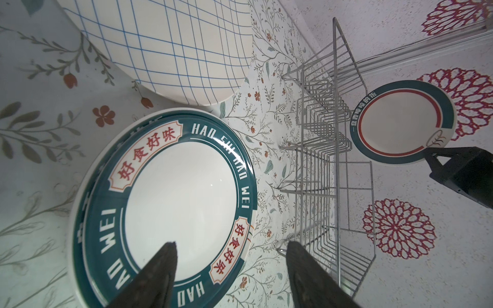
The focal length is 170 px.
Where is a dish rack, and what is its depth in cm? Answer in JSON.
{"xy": [314, 233], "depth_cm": 45.9}
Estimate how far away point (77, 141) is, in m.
0.133
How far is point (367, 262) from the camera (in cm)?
60.0
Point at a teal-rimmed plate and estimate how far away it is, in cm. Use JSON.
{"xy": [151, 201], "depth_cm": 16.4}
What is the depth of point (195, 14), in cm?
21.2
